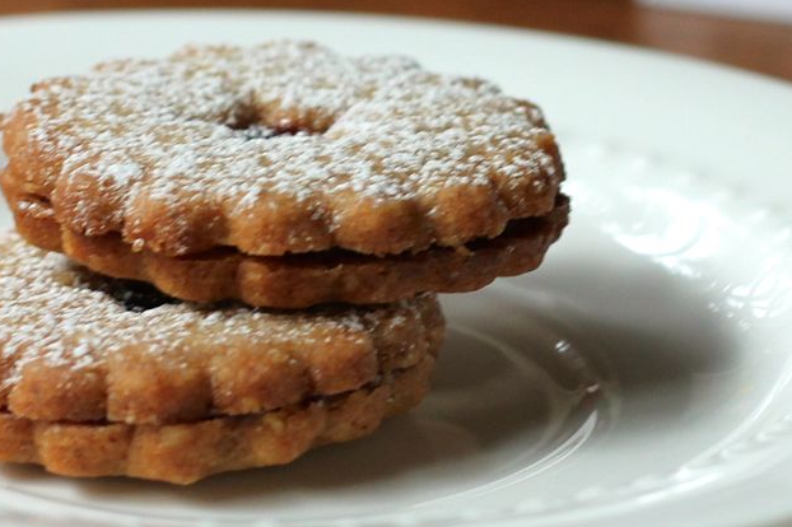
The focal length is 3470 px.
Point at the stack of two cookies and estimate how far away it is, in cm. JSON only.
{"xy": [224, 260], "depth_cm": 38.4}
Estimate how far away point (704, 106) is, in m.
0.471
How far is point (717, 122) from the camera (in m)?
0.467
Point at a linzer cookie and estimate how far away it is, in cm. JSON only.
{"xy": [282, 176], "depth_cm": 38.3}
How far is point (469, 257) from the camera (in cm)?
38.8
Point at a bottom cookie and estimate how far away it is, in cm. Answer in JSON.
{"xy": [163, 439], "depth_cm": 37.5}
